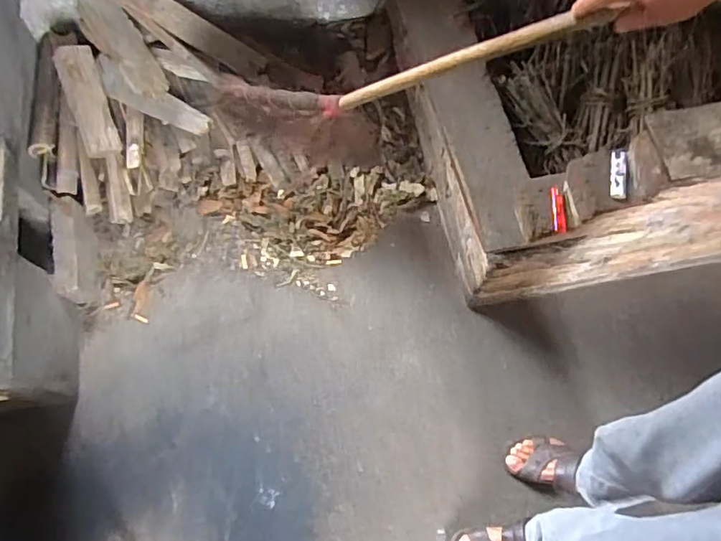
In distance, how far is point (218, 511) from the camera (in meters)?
1.221

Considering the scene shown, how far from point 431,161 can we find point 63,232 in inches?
35.20

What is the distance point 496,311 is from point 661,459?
25.23 inches

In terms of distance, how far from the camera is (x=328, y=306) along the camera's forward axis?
1357 millimetres

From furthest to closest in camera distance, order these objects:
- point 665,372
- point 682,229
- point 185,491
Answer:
point 665,372
point 185,491
point 682,229

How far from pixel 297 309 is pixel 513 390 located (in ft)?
1.799

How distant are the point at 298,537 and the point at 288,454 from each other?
17.3 cm

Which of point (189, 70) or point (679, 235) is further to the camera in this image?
point (189, 70)

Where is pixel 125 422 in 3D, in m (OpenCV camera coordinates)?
(-0.536, 0.345, 1.269)

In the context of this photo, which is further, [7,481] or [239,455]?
[7,481]

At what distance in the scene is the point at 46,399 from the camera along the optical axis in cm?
119.8

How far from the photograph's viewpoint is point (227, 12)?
4.967 ft

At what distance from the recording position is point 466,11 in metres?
1.220

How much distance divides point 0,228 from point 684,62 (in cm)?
146.4

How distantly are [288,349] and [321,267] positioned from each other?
21.6cm

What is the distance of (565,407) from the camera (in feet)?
4.276

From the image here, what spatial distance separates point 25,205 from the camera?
1323mm

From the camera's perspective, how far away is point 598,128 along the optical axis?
1256 millimetres

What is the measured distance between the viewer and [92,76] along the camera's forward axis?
4.411 ft

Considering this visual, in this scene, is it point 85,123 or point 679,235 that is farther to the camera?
point 85,123

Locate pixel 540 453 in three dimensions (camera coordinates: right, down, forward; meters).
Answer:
(0.395, 0.400, 1.221)

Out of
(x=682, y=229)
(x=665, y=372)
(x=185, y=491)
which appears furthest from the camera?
(x=665, y=372)

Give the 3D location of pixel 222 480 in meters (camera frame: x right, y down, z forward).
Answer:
(-0.307, 0.466, 1.237)
